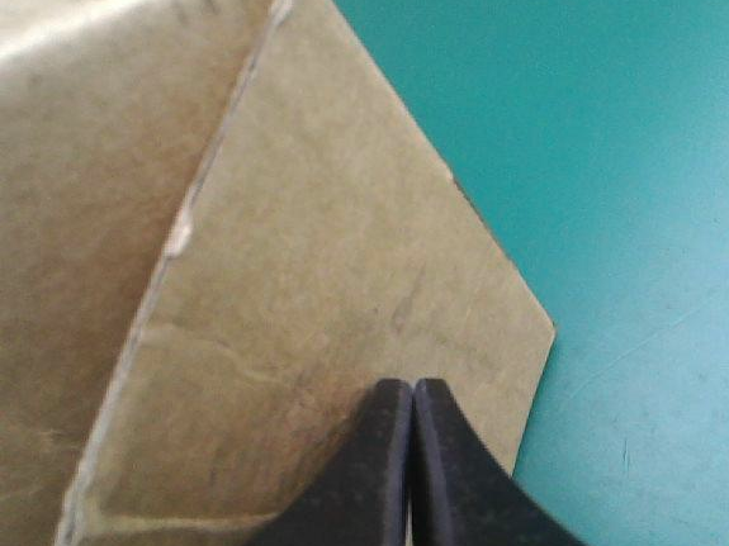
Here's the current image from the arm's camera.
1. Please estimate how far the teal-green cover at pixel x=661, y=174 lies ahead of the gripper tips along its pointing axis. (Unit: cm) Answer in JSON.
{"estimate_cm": 15.1}
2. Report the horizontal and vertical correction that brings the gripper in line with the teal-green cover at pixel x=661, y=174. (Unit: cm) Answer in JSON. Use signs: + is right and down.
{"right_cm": 10.3, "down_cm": -1.5}
